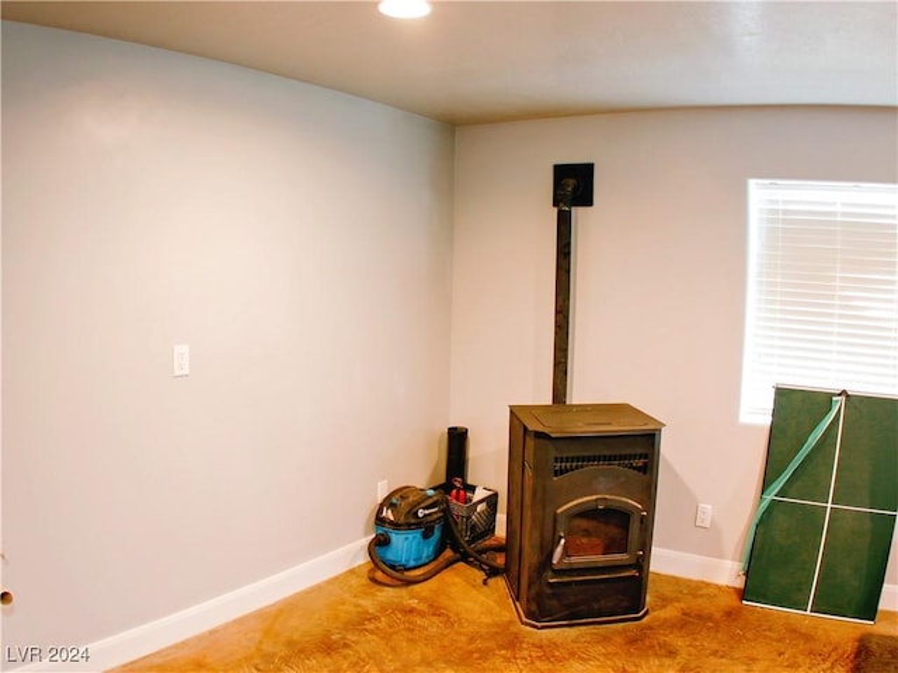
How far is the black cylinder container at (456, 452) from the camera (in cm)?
357.0
